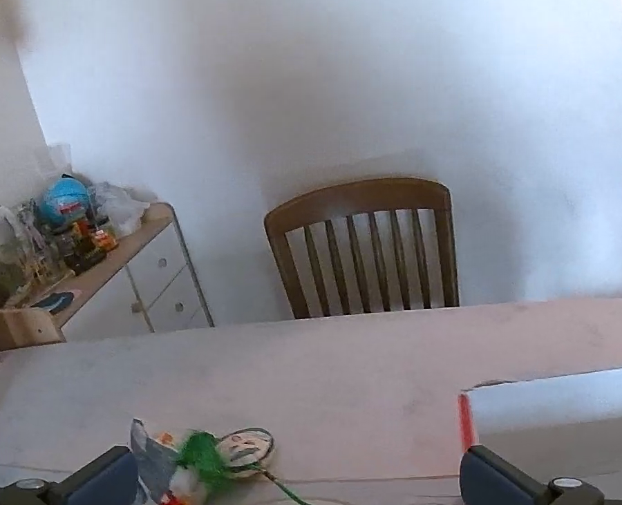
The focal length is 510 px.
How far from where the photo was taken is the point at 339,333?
673 millimetres

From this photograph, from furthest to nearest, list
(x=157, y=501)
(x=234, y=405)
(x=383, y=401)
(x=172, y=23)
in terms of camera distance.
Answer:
(x=172, y=23) > (x=234, y=405) > (x=383, y=401) > (x=157, y=501)

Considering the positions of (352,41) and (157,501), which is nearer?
(157,501)

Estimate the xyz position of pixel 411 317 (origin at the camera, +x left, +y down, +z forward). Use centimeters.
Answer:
(-13.3, 8.4, 67.0)

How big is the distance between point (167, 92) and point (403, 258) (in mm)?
754

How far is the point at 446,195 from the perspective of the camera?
3.773 feet

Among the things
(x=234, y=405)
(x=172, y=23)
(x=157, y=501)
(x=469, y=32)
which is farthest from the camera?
(x=172, y=23)

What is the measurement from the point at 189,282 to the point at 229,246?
0.510ft

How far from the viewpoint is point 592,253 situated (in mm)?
1276

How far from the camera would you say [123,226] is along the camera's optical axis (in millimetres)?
1322

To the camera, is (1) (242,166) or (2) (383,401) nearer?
(2) (383,401)

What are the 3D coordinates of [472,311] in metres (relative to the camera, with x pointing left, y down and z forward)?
(-0.210, 0.073, 0.649)

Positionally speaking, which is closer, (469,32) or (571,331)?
(571,331)

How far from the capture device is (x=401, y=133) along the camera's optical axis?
125.9cm

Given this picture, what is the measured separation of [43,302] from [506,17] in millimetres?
1241

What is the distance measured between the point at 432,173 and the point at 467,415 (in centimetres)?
102.2

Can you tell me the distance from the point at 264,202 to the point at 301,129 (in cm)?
22.8

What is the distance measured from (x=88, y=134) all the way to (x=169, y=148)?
0.267 meters

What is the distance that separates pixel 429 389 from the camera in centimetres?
52.7

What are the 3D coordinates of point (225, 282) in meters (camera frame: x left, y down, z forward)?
(0.250, 0.087, 1.508)

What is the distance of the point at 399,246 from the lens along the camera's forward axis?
49.42 inches

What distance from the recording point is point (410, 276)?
129.5 centimetres

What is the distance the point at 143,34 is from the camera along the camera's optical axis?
49.12 inches
